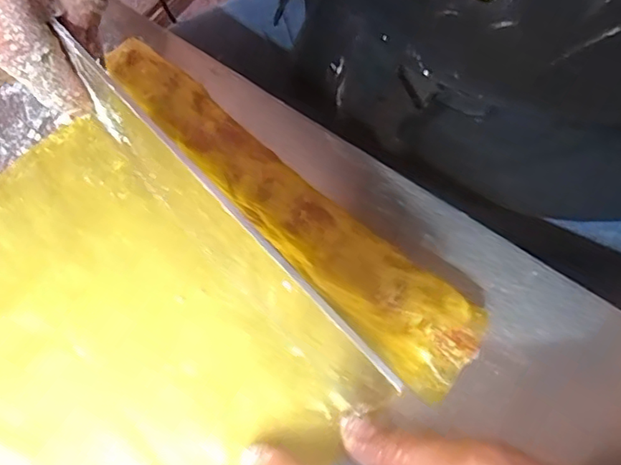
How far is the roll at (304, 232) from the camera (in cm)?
26.2
